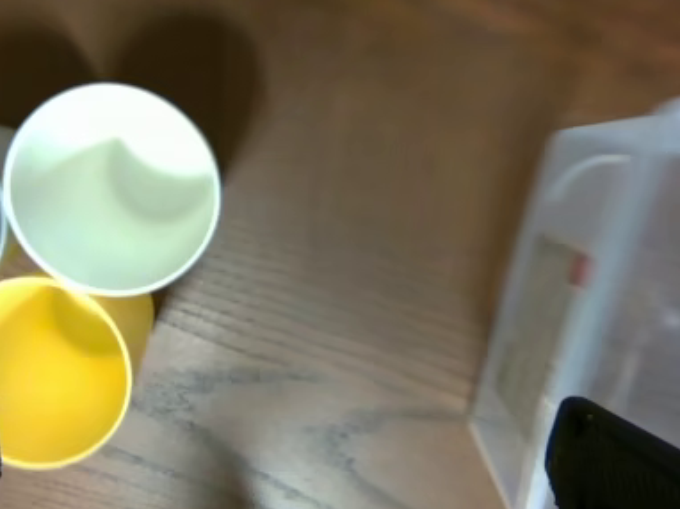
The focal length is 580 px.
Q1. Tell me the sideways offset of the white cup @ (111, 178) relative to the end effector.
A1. 7.4 cm to the left.

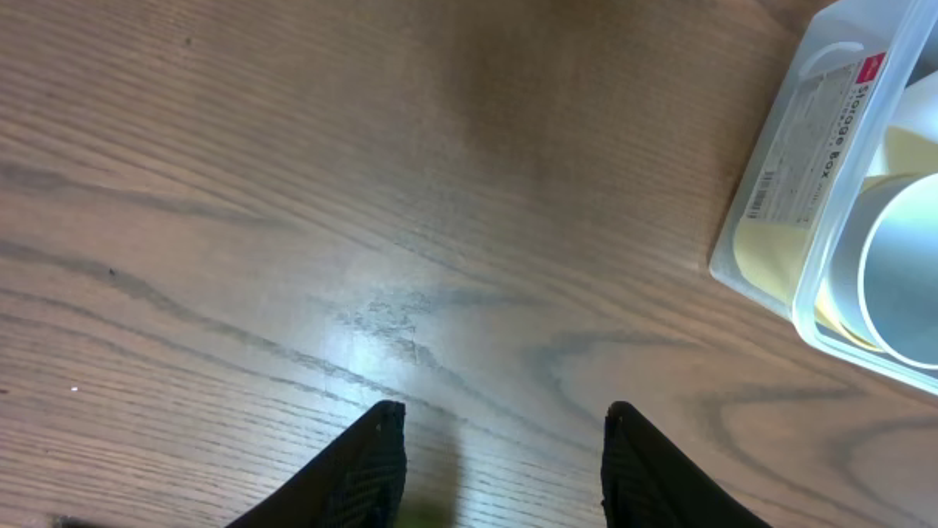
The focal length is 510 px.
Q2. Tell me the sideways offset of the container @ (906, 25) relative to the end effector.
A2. 15.9 cm to the right.

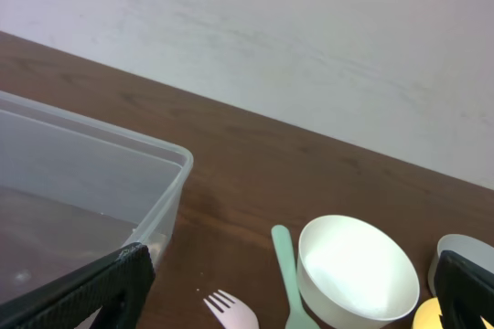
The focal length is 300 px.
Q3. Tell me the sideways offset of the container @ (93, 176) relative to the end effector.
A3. 19.0 cm to the left.

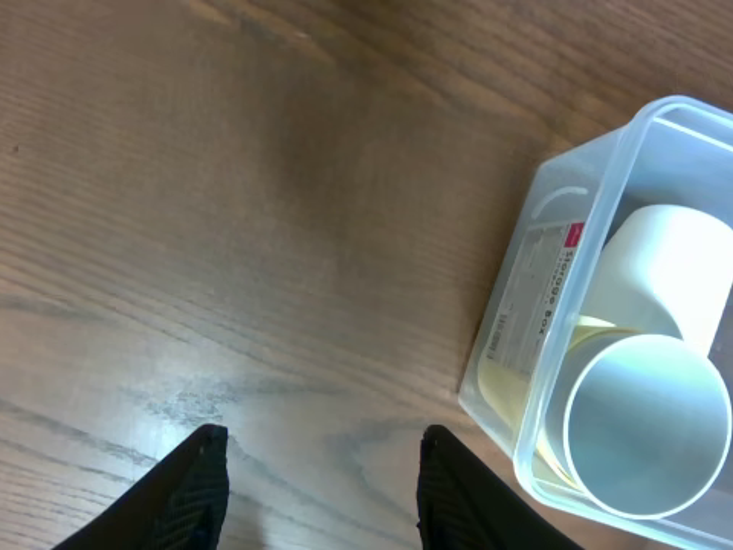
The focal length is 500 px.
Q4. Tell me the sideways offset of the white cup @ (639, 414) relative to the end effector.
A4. 14.6 cm to the right.

